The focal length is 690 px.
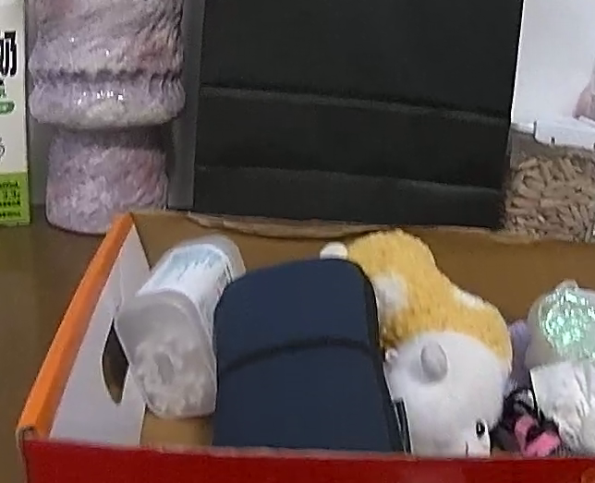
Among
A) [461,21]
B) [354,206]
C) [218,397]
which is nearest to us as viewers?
[218,397]

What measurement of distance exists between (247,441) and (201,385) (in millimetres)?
76

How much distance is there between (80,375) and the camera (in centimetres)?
24.5

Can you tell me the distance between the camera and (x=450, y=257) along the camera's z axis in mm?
421

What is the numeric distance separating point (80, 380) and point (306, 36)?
1.201 feet

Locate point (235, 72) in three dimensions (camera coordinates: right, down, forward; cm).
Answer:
(-4.8, -13.4, 53.3)

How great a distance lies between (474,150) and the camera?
0.556 m

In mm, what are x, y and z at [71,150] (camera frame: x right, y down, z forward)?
(-185, -79, 549)

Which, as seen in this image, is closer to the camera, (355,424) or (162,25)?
(355,424)

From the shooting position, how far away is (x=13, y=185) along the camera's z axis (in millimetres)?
568

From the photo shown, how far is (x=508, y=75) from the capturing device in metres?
0.533

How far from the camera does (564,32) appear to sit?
0.640 metres

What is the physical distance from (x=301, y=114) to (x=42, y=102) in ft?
0.683

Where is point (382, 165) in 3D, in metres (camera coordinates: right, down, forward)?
(0.070, -0.062, 0.560)

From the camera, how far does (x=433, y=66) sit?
0.535 meters

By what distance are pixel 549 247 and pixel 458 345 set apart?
163mm

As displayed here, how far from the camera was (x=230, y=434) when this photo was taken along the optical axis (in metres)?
0.246

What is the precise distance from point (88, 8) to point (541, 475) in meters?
0.452

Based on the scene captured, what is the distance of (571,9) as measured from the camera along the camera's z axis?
632 millimetres

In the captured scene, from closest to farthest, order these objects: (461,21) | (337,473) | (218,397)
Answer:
(337,473), (218,397), (461,21)

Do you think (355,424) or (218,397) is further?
(218,397)

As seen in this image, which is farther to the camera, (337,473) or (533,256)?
(533,256)

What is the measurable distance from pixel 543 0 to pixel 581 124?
5.18 inches
